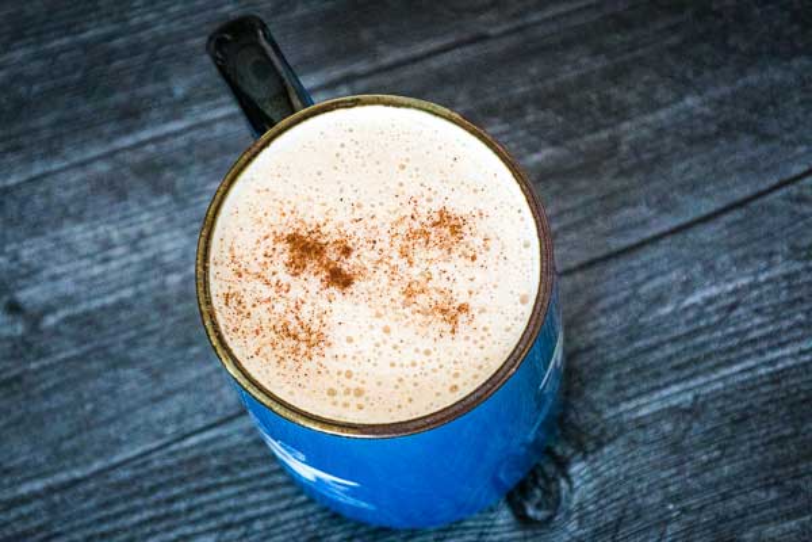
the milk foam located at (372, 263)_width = 8.2 centimetres
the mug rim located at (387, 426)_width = 8.3 centimetres
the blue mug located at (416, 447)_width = 8.4 centimetres
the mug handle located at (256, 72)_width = 1.6 centimetres
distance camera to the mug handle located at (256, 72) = 39.3 centimetres
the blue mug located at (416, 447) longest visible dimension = 13.6 centimetres
